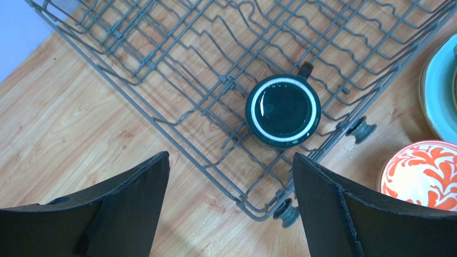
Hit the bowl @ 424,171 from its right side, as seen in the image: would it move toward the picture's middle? yes
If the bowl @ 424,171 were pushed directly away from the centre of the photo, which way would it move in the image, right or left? right
